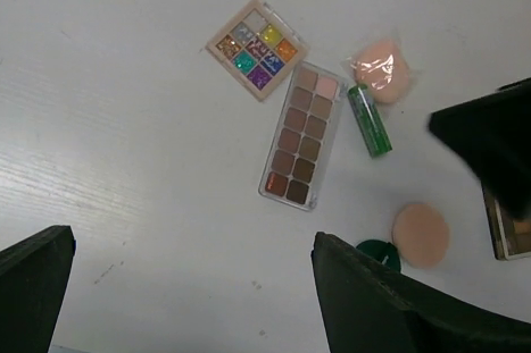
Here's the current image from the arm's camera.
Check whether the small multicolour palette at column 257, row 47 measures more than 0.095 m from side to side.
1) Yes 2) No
2
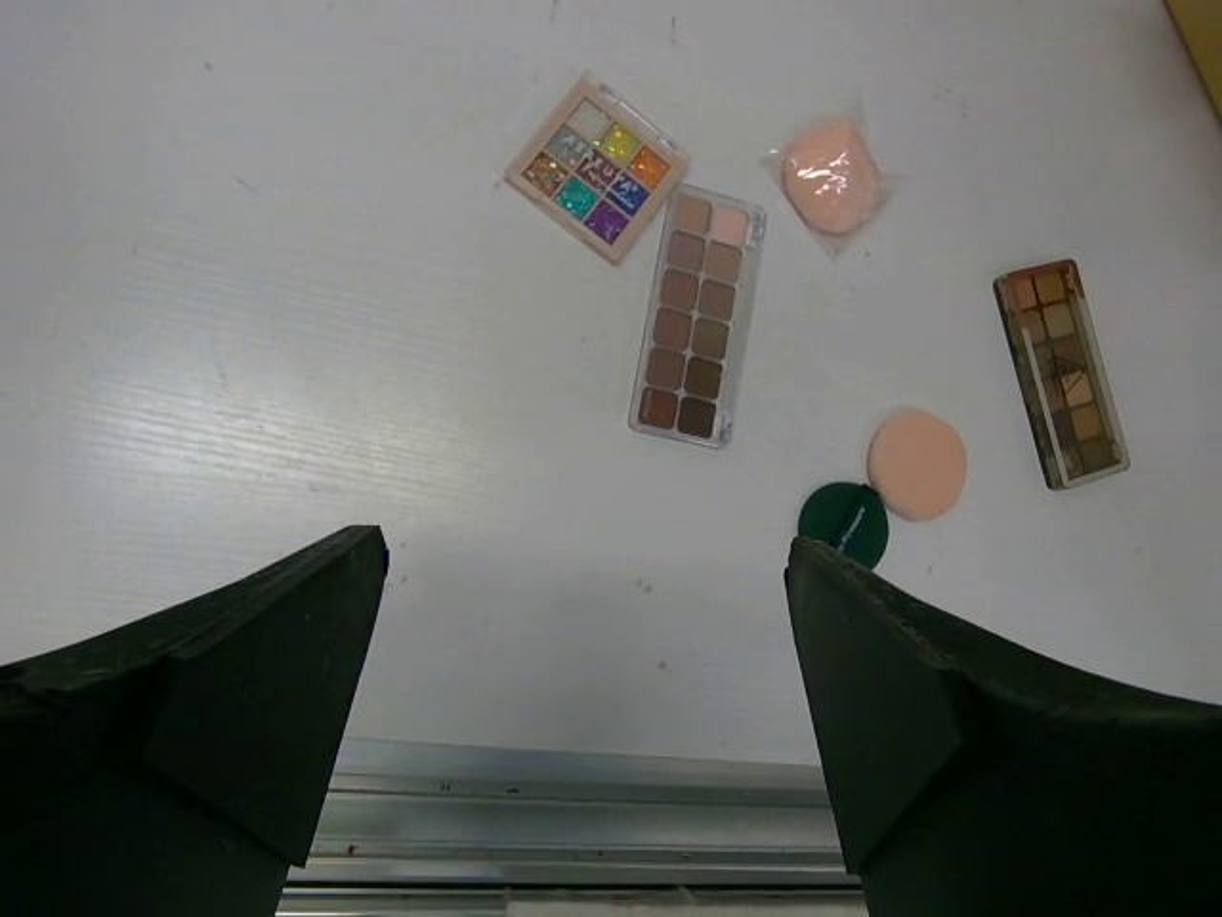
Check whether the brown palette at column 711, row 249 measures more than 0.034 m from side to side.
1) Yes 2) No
1
